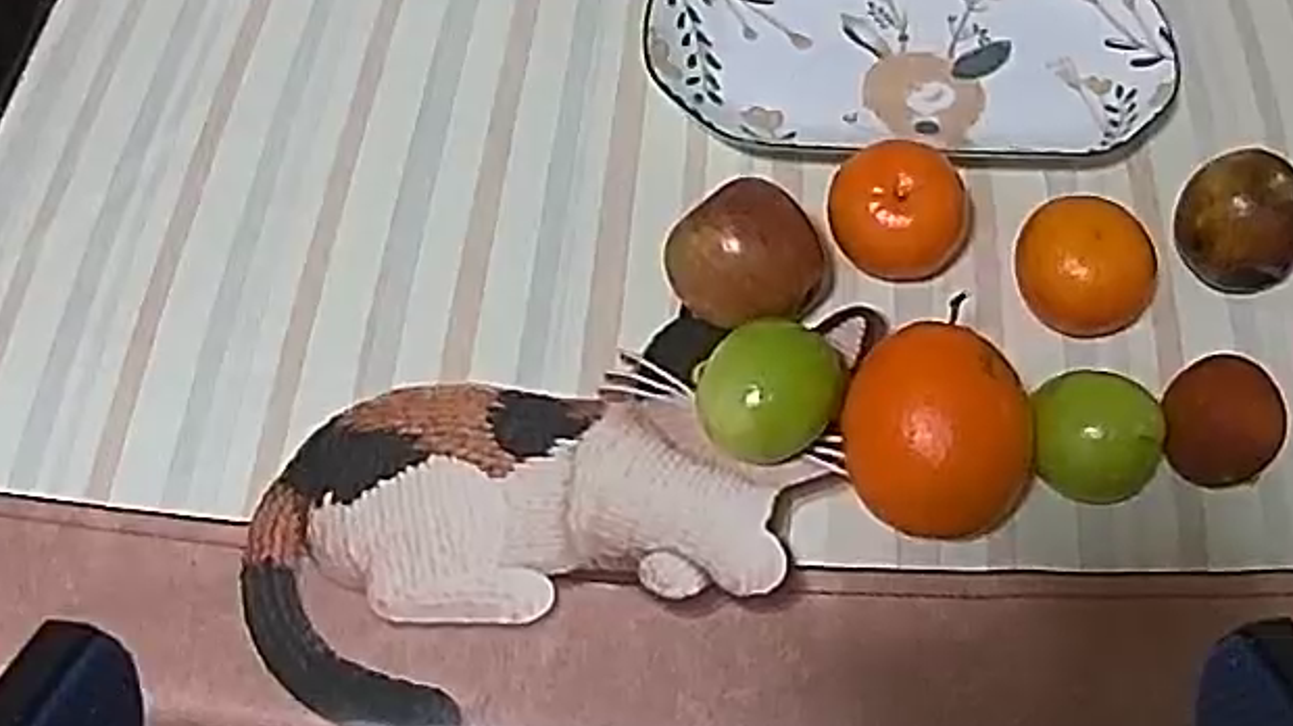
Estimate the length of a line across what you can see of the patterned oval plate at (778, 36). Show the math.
Physical size ≈ 27.7 cm
Edge pixels: (645, 32), (1174, 52)
Size in pixels = √((1174 − 645)² + (52 − 32)²) = 529 px
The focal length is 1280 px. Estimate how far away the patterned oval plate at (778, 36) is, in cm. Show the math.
Depth = focal length × physical size ÷ size in pixels = 1280 × 27.7 ÷ 529 = 67.0 cm
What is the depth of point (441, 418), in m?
0.55
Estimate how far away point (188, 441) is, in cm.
54.7
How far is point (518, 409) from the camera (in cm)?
55.1
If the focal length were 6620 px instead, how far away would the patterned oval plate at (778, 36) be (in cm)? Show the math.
Depth = focal length × physical size ÷ size in pixels = 6620 × 27.7 ÷ 529 = 346.6 cm
